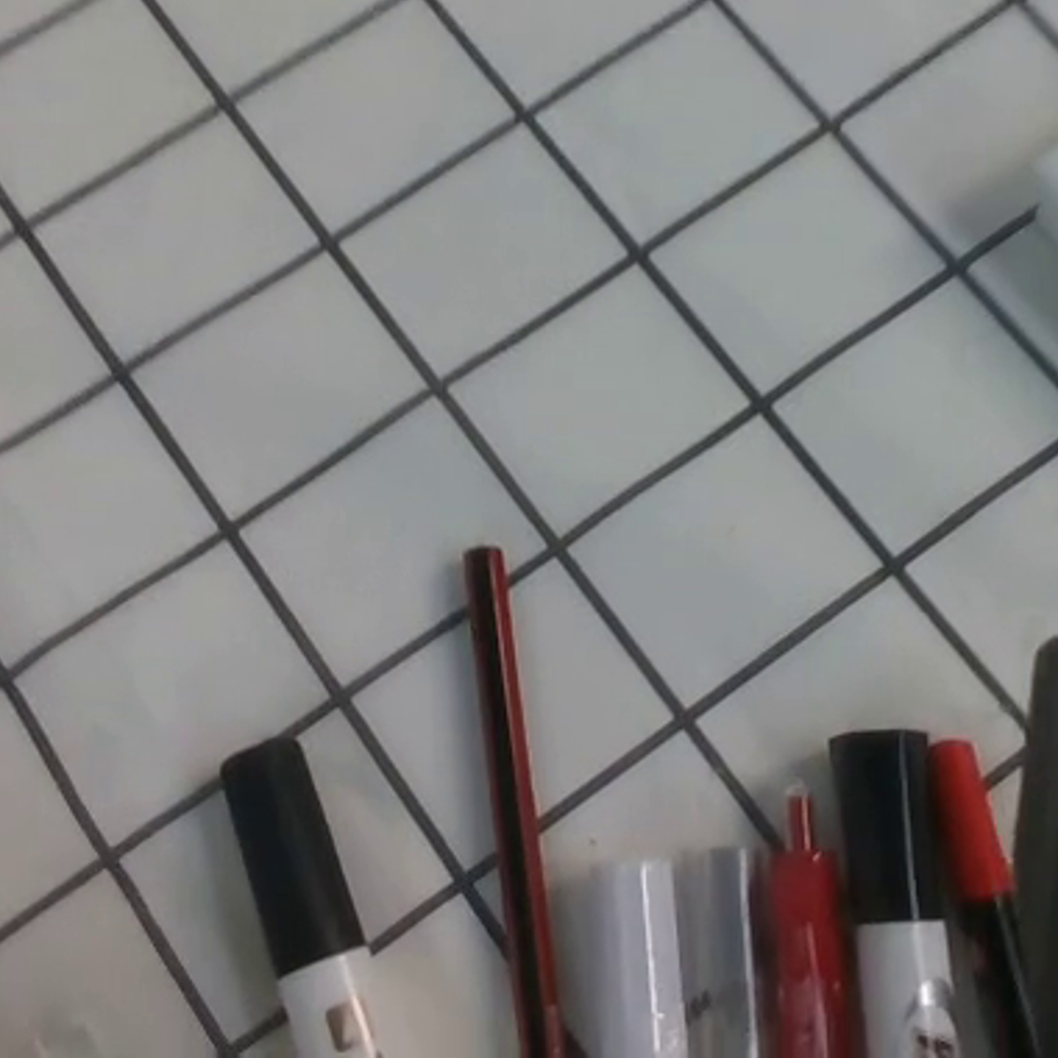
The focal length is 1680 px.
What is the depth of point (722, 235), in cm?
32.9
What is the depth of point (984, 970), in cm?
27.5
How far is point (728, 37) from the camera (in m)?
0.344
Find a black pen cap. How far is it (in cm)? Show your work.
Location: (304, 911)
Endpoints: (252, 746), (321, 958)
Span in pixels = √((321 − 252)² + (958 − 746)²) = 223 px
Physical span ≈ 3.7 cm
Depth = focal length × physical span ÷ span in pixels = 1680 × 3.7 ÷ 223 = 27.9 cm
